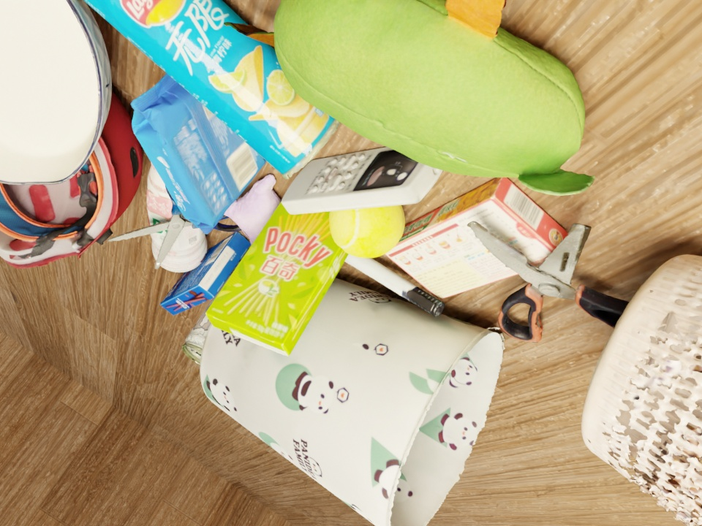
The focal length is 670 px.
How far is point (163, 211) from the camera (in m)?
0.722
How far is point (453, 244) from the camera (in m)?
0.550
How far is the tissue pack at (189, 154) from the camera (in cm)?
59.0
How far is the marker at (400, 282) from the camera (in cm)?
65.2
